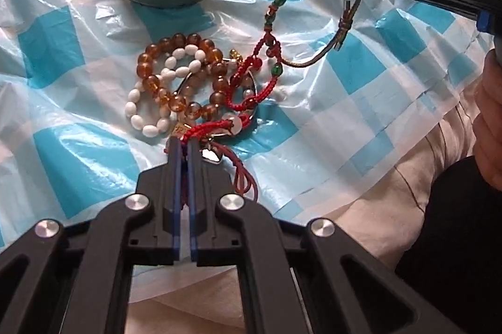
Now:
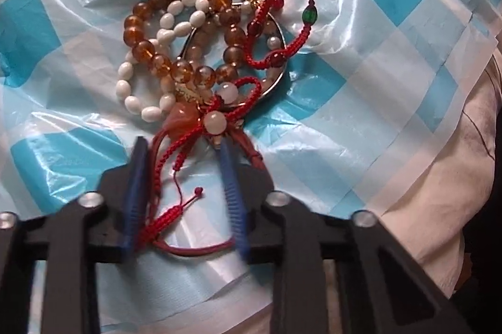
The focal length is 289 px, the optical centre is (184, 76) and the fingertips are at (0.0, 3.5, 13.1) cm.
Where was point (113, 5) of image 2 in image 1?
[130, 41]
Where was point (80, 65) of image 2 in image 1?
[98, 83]
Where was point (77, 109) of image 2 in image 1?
[90, 116]
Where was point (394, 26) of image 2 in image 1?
[347, 94]
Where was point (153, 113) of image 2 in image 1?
[152, 131]
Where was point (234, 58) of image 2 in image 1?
[217, 101]
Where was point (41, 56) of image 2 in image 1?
[67, 69]
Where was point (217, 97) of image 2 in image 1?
[201, 127]
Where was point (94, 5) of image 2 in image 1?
[114, 37]
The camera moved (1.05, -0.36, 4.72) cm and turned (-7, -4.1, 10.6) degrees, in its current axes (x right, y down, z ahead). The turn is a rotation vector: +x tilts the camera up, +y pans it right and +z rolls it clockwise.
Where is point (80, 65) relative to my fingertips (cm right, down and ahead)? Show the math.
Match in image 1: (98, 83)
Lens distortion: small
With the camera's turn undone = (98, 83) rotated by (7, 4.1, -10.6) degrees = (119, 62)
Parallax in x = 119 − 80 = 39 px
Pixels from centre = 119 − 184 = -65 px
Depth = (focal length × move right − pixels from centre × move ahead) ÷ parallax = (289 × 1.05 − (-65) × 4.72) ÷ 39 = (303.45 − (-306.8)) ÷ 39 = 610.25 ÷ 39 = 15.6 cm
Right of the camera ≈ -5.9 cm
Down from the camera ≈ -0.7 cm
Offset = (right, down, depth) − fingertips = (-5.9, -0.7, 15.6) − (0.0, 3.5, 13.1) = (-5.9, -4.2, 2.5) cm
Is that point where the fingertips would close? no
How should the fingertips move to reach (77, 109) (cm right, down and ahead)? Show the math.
Match in image 1: (90, 116)
Lens distortion: small
With the camera's turn undone = (90, 116) rotated by (7, 4.1, -10.6) degrees = (119, 94)
Parallax in x = 119 − 77 = 42 px
Pixels from centre = 119 − 184 = -65 px
Depth = (focal length × move right − pixels from centre × move ahead) ÷ parallax = (289 × 1.05 − (-65) × 4.72) ÷ 42 = (303.45 − (-306.8)) ÷ 42 = 610.25 ÷ 42 = 14.5 cm
Right of the camera ≈ -5.7 cm
Down from the camera ≈ 1.7 cm
Offset = (right, down, depth) − fingertips = (-5.7, 1.7, 14.5) − (0.0, 3.5, 13.1) = (-5.7, -1.8, 1.4) cm
Is that point where the fingertips would close? no
